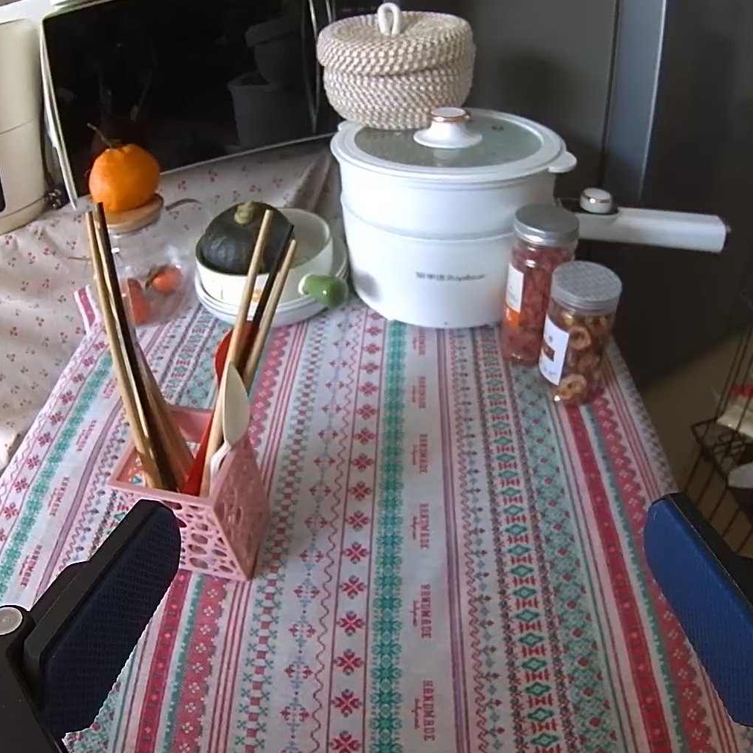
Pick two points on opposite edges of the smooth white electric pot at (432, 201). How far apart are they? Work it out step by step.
Physical size ≈ 22.6 cm
Edges: (447, 108), (478, 325)
Size in the image = √((478 − 447)² + (325 − 108)²) = 219 px
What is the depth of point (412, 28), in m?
0.553
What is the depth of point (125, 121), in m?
0.586
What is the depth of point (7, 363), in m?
0.671
